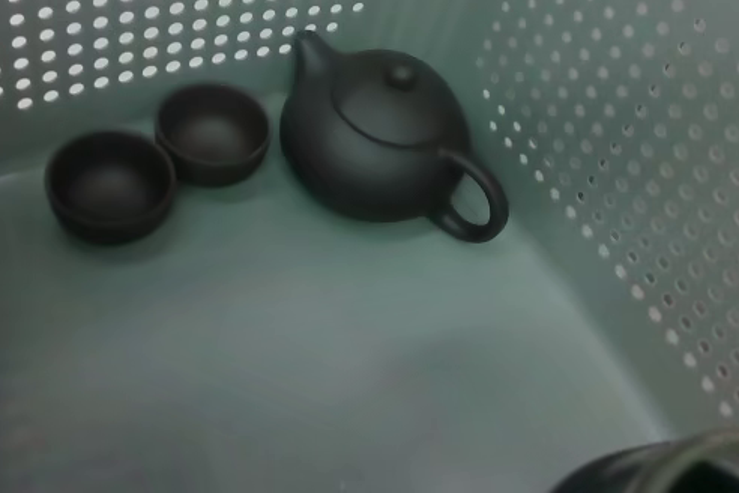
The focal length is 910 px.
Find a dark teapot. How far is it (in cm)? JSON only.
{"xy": [374, 139], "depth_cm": 36.4}
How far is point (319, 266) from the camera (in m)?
0.366
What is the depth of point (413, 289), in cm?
36.9
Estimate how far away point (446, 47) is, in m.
0.419
